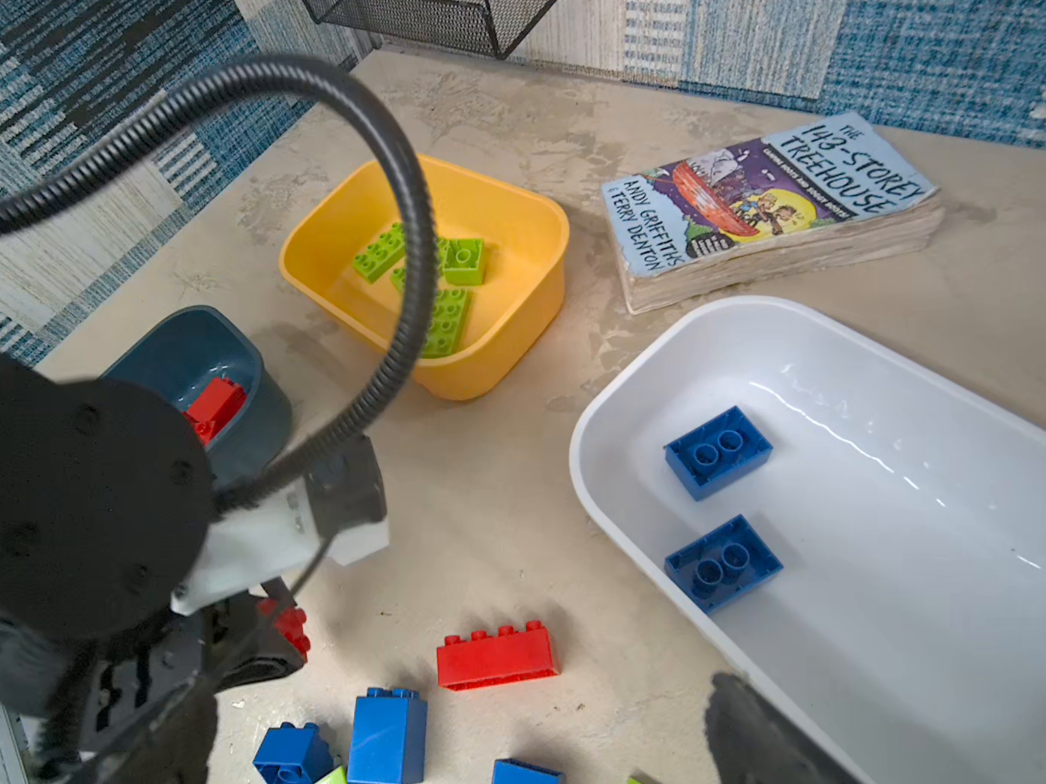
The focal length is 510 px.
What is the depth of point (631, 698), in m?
0.280
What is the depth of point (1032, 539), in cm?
24.5
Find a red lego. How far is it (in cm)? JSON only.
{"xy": [512, 657], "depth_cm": 28.3}
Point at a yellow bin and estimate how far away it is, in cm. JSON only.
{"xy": [523, 222], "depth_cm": 42.2}
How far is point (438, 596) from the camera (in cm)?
33.5
